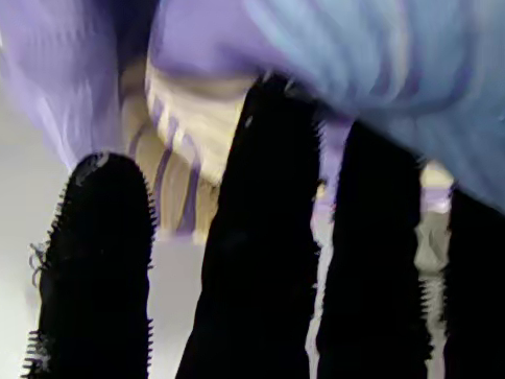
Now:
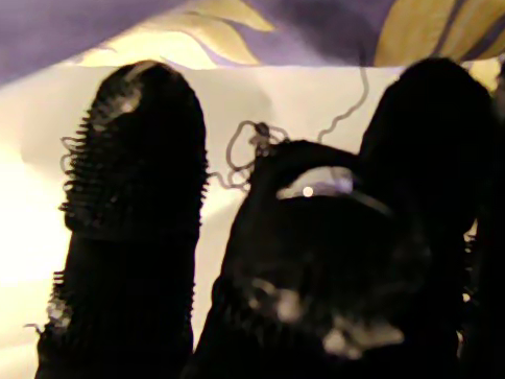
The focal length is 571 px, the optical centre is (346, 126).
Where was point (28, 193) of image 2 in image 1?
[14, 331]
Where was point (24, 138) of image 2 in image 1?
[29, 275]
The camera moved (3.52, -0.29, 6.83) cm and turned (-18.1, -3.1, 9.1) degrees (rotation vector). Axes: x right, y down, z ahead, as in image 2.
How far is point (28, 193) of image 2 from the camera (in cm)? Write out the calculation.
Same point in image 1: (14, 331)
Lens distortion: small
With the camera's turn undone = (14, 331) rotated by (18.1, 3.1, -9.1) degrees = (94, 182)
Parallax in x = 94 − 28 = 66 px
Pixels from centre = 94 − 346 = -252 px
Depth = (focal length × move right − pixels from centre × move ahead) / parallax = (571 × 3.52 − (-252) × 6.83) / 66 = (2009.92 − (-1721.16)) / 66 = 3731.08 / 66 = 56.5 cm
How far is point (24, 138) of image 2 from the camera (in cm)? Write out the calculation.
Same point in image 1: (29, 275)
Lens distortion: small
With the camera's turn undone = (29, 275) rotated by (18.1, 3.1, -9.1) degrees = (92, 133)
Parallax in x = 92 − 24 = 68 px
Pixels from centre = 92 − 346 = -254 px
Depth = (focal length × move right − pixels from centre × move ahead) / parallax = (571 × 3.52 − (-254) × 6.83) / 68 = (2009.92 − (-1734.82)) / 68 = 3744.74 / 68 = 55.1 cm
